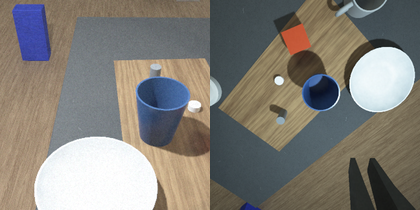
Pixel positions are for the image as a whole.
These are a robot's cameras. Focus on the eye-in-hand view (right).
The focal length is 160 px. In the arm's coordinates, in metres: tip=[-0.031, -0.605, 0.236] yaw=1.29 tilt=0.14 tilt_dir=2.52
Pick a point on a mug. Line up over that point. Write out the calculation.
Mug: at (357, 10)
Going straight down, the gripper lands at: (325, 83)
Gap right in the image ≈ 0.056 m
Gap up in the image ≈ 0.171 m
Image right, in the arm's axes = (cos(yaw), sin(yaw)) = (cos(1.29), sin(1.29)) = (0.277, 0.961)
Image up, in the arm's axes = (-sin(yaw), cos(yaw)) = (-0.961, 0.277)
Move = gap right × image right + gap up × image up = 0.056 × (0.277, 0.961) + 0.171 × (-0.961, 0.277) = (-0.149, 0.101) m
Target = tip + move = (-0.031, -0.605) + (-0.149, 0.101) = (-0.180, -0.504) m
Distance to move = √((-0.149)² + 0.101²) = 0.180 m
Already lined up (within 0.02 m)? 0.180 ≥ 0.02, so no
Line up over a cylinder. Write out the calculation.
Cylinder: at (282, 116)
Going straight down, the gripper lands at: (325, 83)
Gap right in the image ≈ -0.117 m
Gap up in the image ≈ -0.077 m
Image right, in the arm's axes = (cos(yaw), sin(yaw)) = (cos(1.29), sin(1.29)) = (0.277, 0.961)
Image up, in the arm's axes = (-sin(yaw), cos(yaw)) = (-0.961, 0.277)
Move = gap right × image right + gap up × image up = -0.117 × (0.277, 0.961) + (-0.077) × (-0.961, 0.277) = (0.042, -0.134) m
Target = tip + move = (-0.031, -0.605) + (0.042, -0.134) = (0.011, -0.739) m
Distance to move = √(0.042² + (-0.134)²) = 0.140 m
Already lined up (within 0.02 m)? 0.140 ≥ 0.02, so no
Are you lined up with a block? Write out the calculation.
Block: at (296, 39)
Going straight down, the gripper lands at: (325, 83)
Gap right in the image ≈ -0.075 m
Gap up in the image ≈ 0.112 m
Image right, in the arm's axes = (cos(yaw), sin(yaw)) = (cos(1.29), sin(1.29)) = (0.277, 0.961)
Image up, in the arm's axes = (-sin(yaw), cos(yaw)) = (-0.961, 0.277)
Move = gap right × image right + gap up × image up = -0.075 × (0.277, 0.961) + 0.112 × (-0.961, 0.277) = (-0.128, -0.041) m
Target = tip + move = (-0.031, -0.605) + (-0.128, -0.041) = (-0.159, -0.646) m
Distance to move = √((-0.128)² + (-0.041)²) = 0.134 m
Lined up (within 0.02 m)? 0.134 ≥ 0.02, so no
